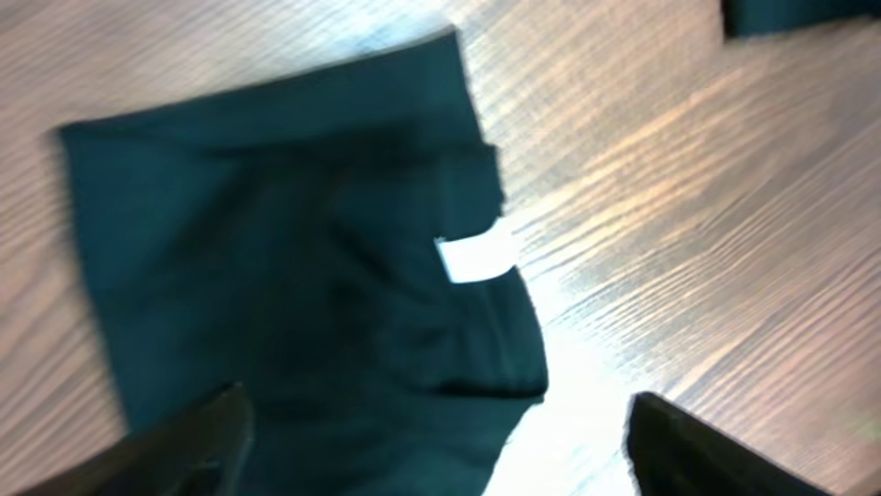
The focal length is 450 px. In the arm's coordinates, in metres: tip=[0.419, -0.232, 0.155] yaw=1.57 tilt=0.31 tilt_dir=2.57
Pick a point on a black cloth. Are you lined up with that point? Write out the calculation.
Black cloth: pixel (267, 197)
Spot straight below the gripper: (397, 269)
Error right in the image ≈ -0.059 m
Error up in the image ≈ 0.033 m
Image right, in the arm's axes = (cos(yaw), sin(yaw)) = (cos(1.57), sin(1.57)) = (0.001, 1.000)
Image up, in the arm's axes = (-sin(yaw), cos(yaw)) = (-1.000, 0.001)
Move = error right × image right + error up × image up = -0.059 × (0.001, 1.000) + 0.033 × (-1.000, 0.001) = (-0.033, -0.059) m
New position = tip + move = (0.419, -0.232) + (-0.033, -0.059) = (0.386, -0.291) m
Distance to move = √((-0.033)² + (-0.059)²) = 0.068 m
Lined up (within 0.02 m)? 0.068 ≥ 0.02, so no
